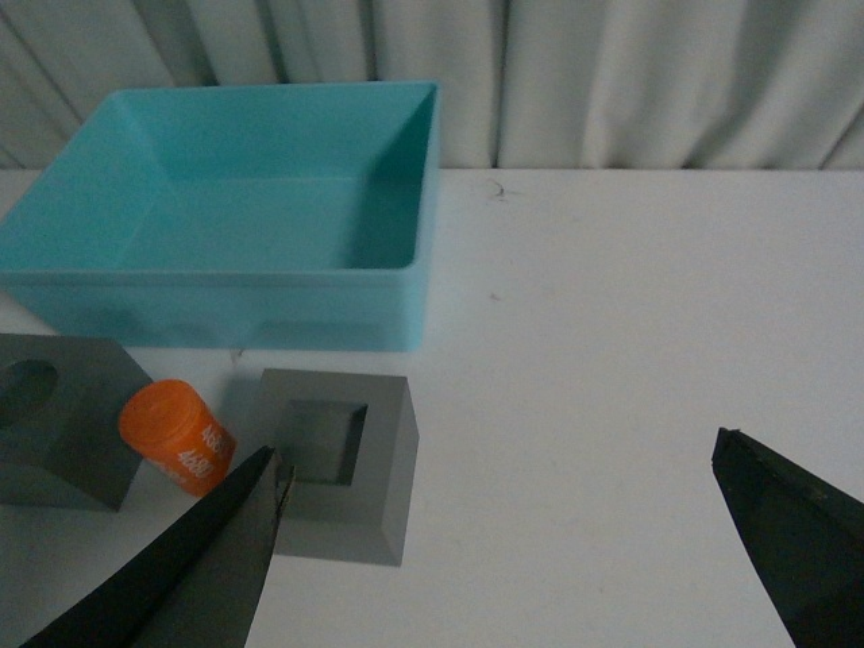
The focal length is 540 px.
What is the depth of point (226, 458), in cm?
34.5
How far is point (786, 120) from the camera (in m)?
0.497
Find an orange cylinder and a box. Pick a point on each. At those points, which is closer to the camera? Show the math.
Orange cylinder: pixel (166, 421), depth ≈ 29.9 cm
Box: pixel (301, 253), depth ≈ 48.4 cm
Depths: 29.9 < 48.4
Closer to the camera: orange cylinder
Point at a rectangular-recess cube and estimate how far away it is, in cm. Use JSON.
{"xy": [343, 428], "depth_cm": 29.5}
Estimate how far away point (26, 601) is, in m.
0.326
